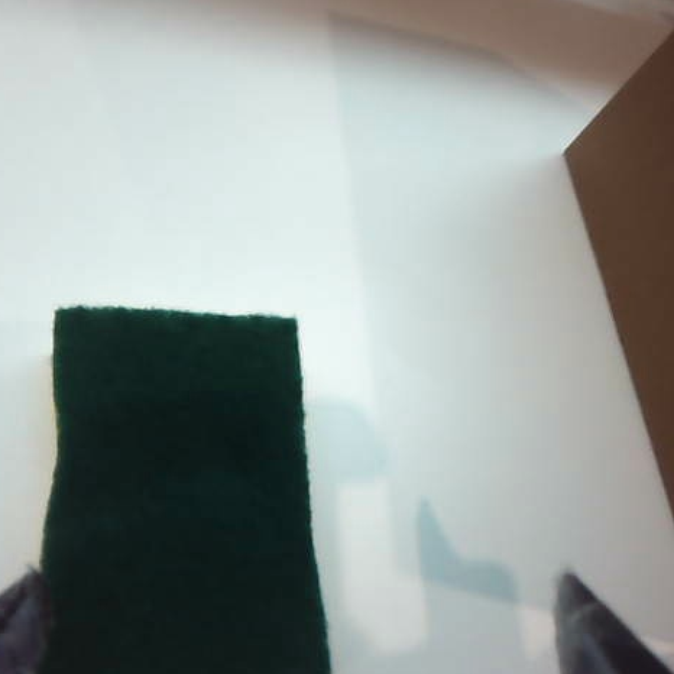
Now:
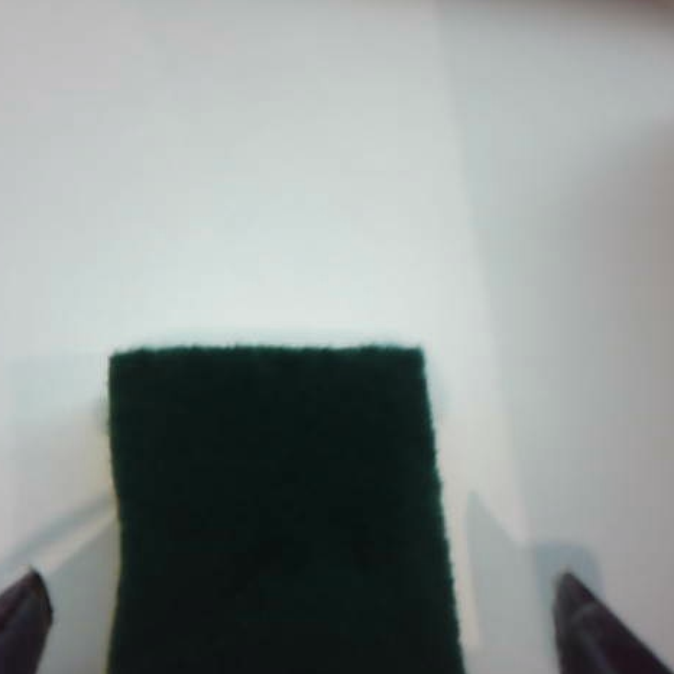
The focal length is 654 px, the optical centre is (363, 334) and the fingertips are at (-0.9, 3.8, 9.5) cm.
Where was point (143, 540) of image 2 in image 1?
[75, 443]
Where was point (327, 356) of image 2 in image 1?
[223, 320]
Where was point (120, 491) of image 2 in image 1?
[59, 406]
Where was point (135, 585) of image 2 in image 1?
[67, 474]
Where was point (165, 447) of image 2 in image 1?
[93, 374]
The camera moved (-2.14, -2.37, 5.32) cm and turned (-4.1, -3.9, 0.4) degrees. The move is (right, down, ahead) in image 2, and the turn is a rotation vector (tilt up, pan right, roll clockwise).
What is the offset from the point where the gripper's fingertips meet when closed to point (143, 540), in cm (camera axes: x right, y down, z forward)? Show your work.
Match in image 1: (75, 443)
Lens distortion: small
Without the rotation = (75, 443) rotated by (4.1, 3.9, -0.4) degrees = (130, 395)
Parallax in y = 395 − 540 = -145 px
Pixels from centre = 395 − 334 = 61 px
Depth = (focal length × move down − pixels from centre × move ahead) / parallax = (654 × (-2.37) − 61 × 5.32) / (-145) = (-1549.98 − 324.52) / (-145) = -1874.5 / (-145) = 12.9 cm
Right of the camera = (x − centre x) × depth / focal length = (143 − 363) × 12.9 / 654 = -4.3 cm
Down from the camera = (y − centre y) × depth / focal length = (540 − 334) × 12.9 / 654 = 4.1 cm
Offset = (right, down, depth) − fingertips = (-4.3, 4.1, 12.9) − (-0.9, 3.8, 9.5) = (-3.4, 0.3, 3.4) cm
Between the fingers? no
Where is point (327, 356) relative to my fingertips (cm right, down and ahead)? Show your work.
Match in image 1: (223, 320)
Lens distortion: small
Without the rotation = (223, 320) rotated by (4.1, 3.9, -0.4) degrees = (268, 274)
Parallax in y = 274 − 356 = -82 px
Pixels from centre = 274 − 334 = -60 px
Depth = (focal length × move down − pixels from centre × move ahead) / parallax = (654 × (-2.37) − (-60) × 5.32) / (-82) = (-1549.98 − (-319.2)) / (-82) = -1230.78 / (-82) = 15.0 cm
Right of the camera = (x − centre x) × depth / focal length = (327 − 363) × 15.0 / 654 = -0.8 cm
Down from the camera = (y − centre y) × depth / focal length = (356 − 334) × 15.0 / 654 = 0.5 cm
Offset = (right, down, depth) − fingertips = (-0.8, 0.5, 15.0) − (-0.9, 3.8, 9.5) = (0.1, -3.3, 5.5) cm
Between the fingers? no
